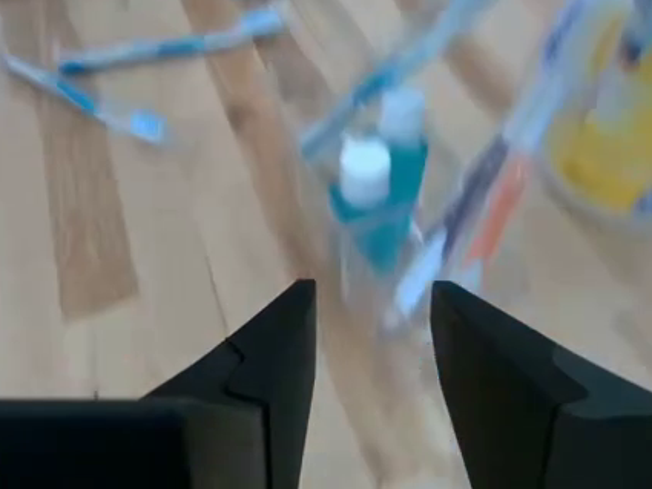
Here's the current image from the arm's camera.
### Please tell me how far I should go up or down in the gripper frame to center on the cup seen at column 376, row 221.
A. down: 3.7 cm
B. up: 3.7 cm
A. down: 3.7 cm

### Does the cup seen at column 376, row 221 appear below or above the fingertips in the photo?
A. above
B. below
A. above

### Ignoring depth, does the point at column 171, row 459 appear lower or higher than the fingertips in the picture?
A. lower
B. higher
A. lower

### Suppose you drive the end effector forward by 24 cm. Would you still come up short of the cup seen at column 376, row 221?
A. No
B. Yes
A. No

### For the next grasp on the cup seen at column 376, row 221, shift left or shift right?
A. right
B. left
A. right

